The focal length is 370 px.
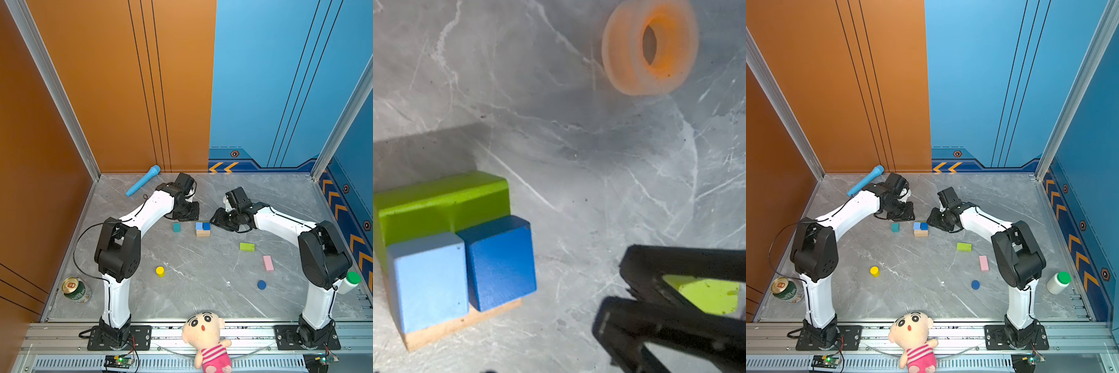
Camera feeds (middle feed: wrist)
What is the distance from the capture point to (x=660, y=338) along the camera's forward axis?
0.418ft

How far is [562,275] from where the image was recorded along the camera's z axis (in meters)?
0.237

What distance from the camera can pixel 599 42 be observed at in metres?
0.226

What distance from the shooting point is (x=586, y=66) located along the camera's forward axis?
22.3 cm

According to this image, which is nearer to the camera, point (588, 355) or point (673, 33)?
point (673, 33)

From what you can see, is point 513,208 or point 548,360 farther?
point 548,360

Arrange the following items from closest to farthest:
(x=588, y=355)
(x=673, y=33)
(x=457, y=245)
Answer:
(x=457, y=245)
(x=673, y=33)
(x=588, y=355)

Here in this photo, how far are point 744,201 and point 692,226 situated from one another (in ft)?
0.173

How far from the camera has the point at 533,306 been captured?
0.227 m

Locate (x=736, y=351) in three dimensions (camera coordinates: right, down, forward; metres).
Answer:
(0.044, 0.042, 0.121)

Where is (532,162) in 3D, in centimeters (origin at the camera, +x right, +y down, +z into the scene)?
(-1.6, -1.2, 21.1)

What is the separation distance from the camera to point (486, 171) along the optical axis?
0.634ft

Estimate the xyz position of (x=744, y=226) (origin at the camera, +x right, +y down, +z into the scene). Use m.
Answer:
(0.127, 0.027, 0.338)

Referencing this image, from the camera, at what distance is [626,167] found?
0.255 metres

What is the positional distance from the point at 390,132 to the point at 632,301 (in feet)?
0.384

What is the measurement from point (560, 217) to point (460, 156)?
0.074 metres

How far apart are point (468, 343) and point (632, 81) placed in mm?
164

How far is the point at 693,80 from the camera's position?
0.911 feet

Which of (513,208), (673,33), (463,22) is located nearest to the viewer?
(463,22)

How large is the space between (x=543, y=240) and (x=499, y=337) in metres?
0.059

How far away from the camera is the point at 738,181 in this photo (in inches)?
12.80

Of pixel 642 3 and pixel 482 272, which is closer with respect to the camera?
pixel 482 272

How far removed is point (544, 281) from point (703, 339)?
11.6 centimetres
